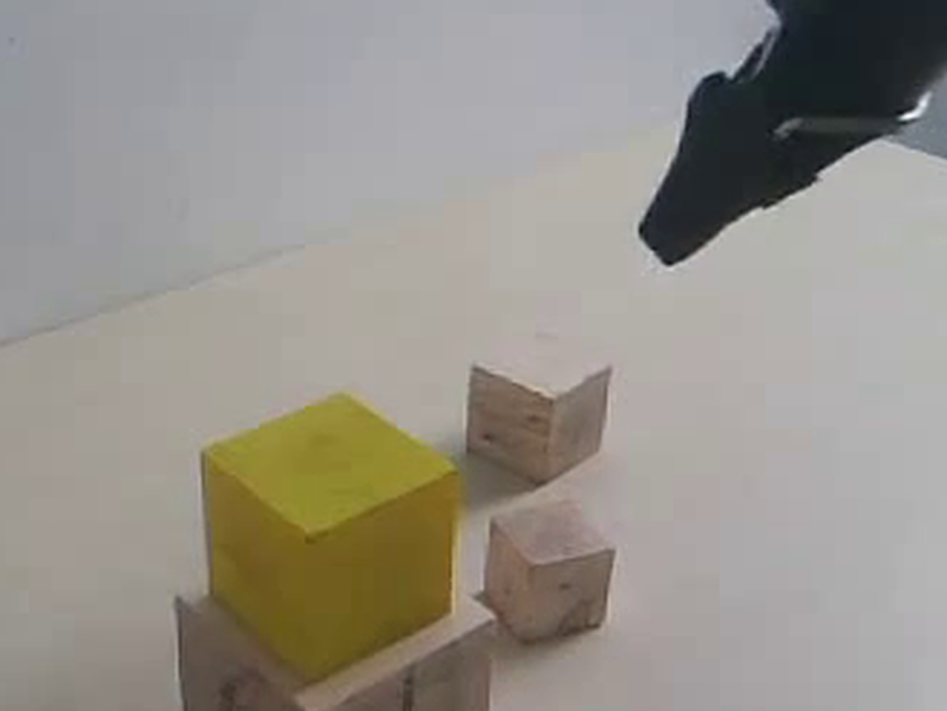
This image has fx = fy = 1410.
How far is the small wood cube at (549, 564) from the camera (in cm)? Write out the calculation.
Real size: about 5.5 cm
Opposite edges: (549, 505), (549, 637)
Apparent size = 637 - 505 = 132 px
Distance from the camera = focal length * real size / apparent size = 1410 * 5.5 / 132 = 58.8 cm
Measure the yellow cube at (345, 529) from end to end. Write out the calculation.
Real size: about 9.1 cm
Opposite edges: (211, 583), (460, 484)
Apparent size = sqrt((460 - 211)^2 + (583 - 484)^2) = 268 px
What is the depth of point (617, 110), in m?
1.03
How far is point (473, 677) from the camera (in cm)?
48.6
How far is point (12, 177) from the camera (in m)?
0.75
